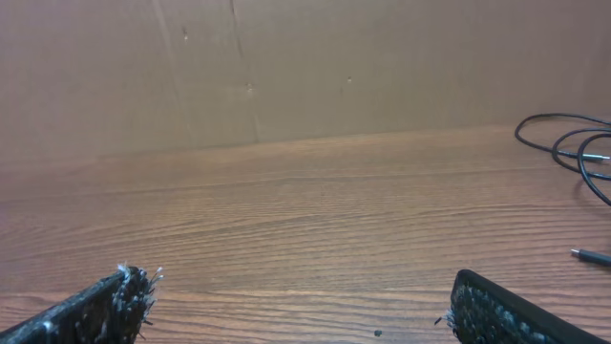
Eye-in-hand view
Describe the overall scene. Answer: A mostly empty wood-grain surface stretches in front of a plain tan panel. A looped black cable lies at the right edge, with a dark, metal-tipped piece below it. Two dark gripper fingers with frayed, whitish tips reach in from the bottom corners.
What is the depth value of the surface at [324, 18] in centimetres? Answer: 53.6 centimeters
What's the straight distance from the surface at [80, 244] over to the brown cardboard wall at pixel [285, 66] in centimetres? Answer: 43.4 centimeters
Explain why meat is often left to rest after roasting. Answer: Resting helps the meat hold on to its juices when it is sliced.
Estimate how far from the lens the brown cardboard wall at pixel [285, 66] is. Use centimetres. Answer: 58.0 centimeters
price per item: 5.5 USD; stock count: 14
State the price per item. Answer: 5.5 USD
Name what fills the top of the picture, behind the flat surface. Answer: It is a plain tan panel or wall.
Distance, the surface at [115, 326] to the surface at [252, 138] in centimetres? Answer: 58.9 centimeters
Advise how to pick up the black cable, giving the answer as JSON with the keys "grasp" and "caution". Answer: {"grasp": "pinch one loop of the cable gently and lift slowly", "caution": "avoid sharp bends and pulling hard on the connector"}
